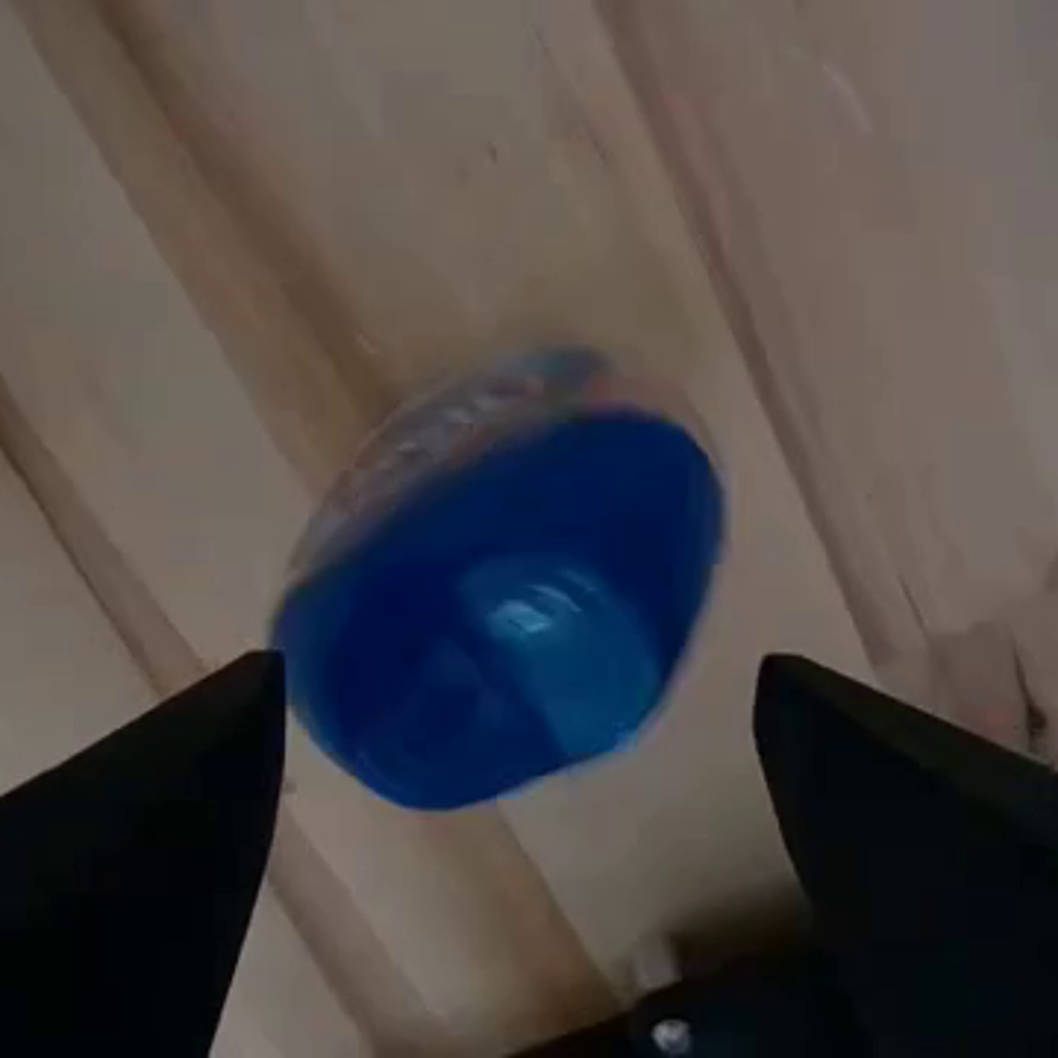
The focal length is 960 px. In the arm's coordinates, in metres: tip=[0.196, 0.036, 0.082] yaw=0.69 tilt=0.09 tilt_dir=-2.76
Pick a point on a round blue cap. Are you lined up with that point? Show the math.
Round blue cap: pixel (509, 612)
Going straight down, the gripper lands at: (543, 682)
Offset right in the picture ≈ -0.004 m
Offset up in the picture ≈ 0.009 m
Picture right, in the arm's axes = (cos(yaw), sin(yaw)) = (cos(0.69), sin(0.69)) = (0.771, 0.637)
Picture up, in the arm's axes = (-sin(yaw), cos(yaw)) = (-0.637, 0.771)
Move = offset right × picture right + offset up × picture up = -0.004 × (0.771, 0.637) + 0.009 × (-0.637, 0.771) = (-0.009, 0.004) m
Goal = tip + move = (0.196, 0.036) + (-0.009, 0.004) = (0.187, 0.040) m
Distance to move = √((-0.009)² + 0.004²) = 0.010 m
Lined up (within 0.02 m)? 0.010 < 0.02, so yes
